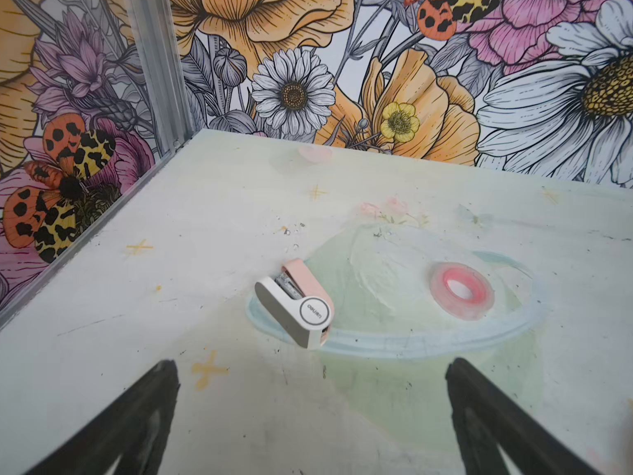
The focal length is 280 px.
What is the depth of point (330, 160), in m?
0.408
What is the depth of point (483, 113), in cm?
40.6
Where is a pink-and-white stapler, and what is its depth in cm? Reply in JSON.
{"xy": [295, 309], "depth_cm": 19.5}
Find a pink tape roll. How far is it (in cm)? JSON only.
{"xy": [461, 295], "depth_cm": 24.8}
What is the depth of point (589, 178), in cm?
44.4
